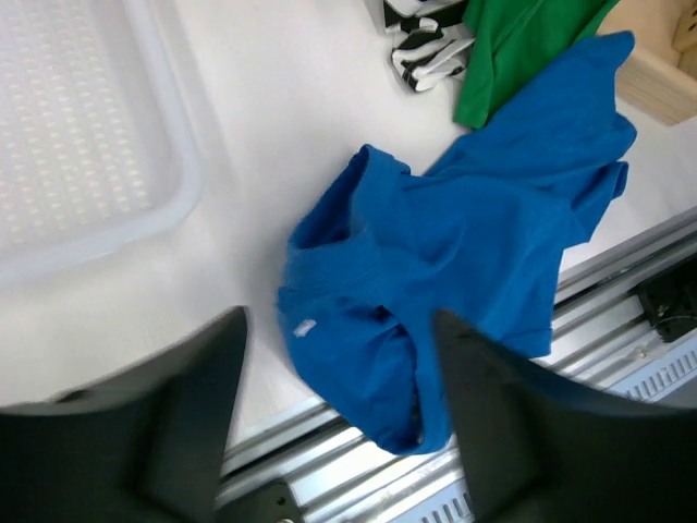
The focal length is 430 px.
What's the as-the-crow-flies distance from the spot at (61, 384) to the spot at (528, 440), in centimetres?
36.0
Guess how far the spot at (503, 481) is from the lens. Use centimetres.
8.4
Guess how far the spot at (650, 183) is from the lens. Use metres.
0.484
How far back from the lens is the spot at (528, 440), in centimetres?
7.2
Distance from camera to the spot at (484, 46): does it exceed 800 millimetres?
no
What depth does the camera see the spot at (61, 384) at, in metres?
0.322
